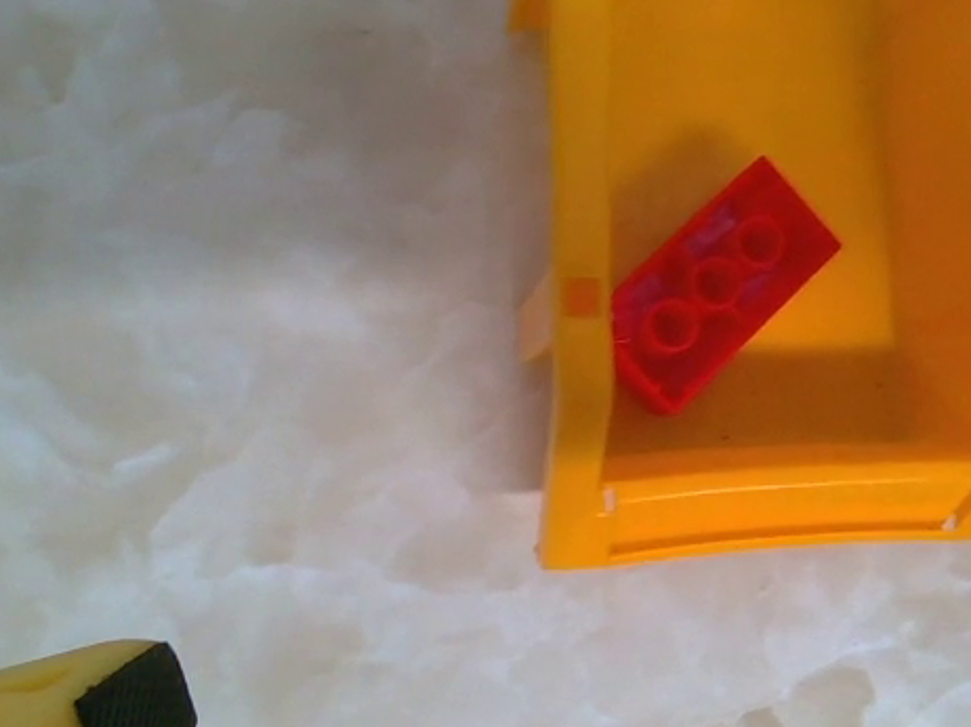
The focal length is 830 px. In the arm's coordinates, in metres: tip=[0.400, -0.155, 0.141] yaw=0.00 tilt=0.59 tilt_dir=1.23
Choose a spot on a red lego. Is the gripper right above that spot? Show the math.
Red lego: pixel (724, 286)
Where the gripper would land: (480, 563)
Offset right in the image ≈ 0.058 m
Offset up in the image ≈ 0.071 m
Image right, in the arm's axes = (cos(yaw), sin(yaw)) = (cos(0.00), sin(0.00)) = (1.000, 0.000)
Image up, in the arm's axes = (-sin(yaw), cos(yaw)) = (0.000, 1.000)
Move = offset right * image right + offset up * image up = 0.058 * (1.000, 0.000) + 0.071 * (0.000, 1.000) = (0.058, 0.071) m
New position = tip + move = (0.400, -0.155) + (0.058, 0.071) = (0.458, -0.084) m
Distance to move = sqrt(0.058^2 + 0.071^2) = 0.092 m
Lined up (within 0.02 m)? 0.092 >= 0.02, so no
